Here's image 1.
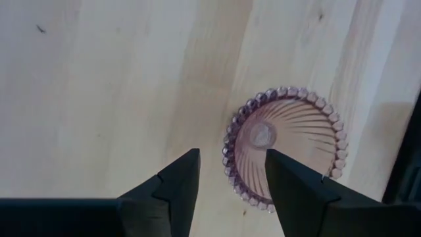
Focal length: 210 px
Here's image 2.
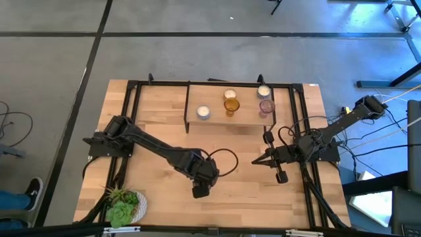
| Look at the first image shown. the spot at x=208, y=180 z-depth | 207 mm |
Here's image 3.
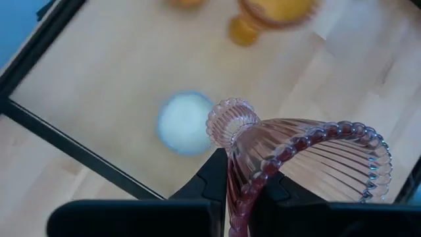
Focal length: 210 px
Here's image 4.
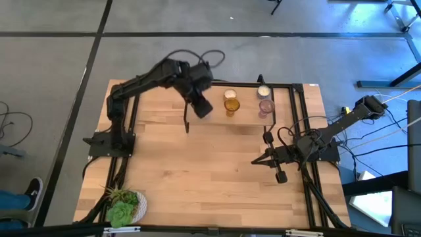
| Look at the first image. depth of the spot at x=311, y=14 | 195 mm |
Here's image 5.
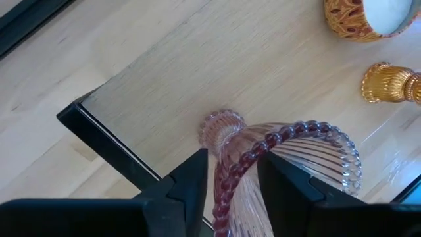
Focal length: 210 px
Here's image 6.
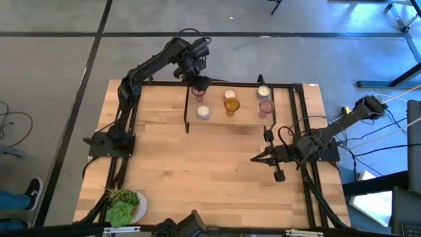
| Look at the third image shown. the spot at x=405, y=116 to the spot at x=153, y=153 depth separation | 196 mm |
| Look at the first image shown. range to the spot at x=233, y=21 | 191 mm |
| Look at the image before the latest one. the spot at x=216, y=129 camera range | 147 mm |
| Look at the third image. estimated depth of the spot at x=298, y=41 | 411 mm |
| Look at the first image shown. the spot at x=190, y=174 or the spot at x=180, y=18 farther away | the spot at x=180, y=18 |
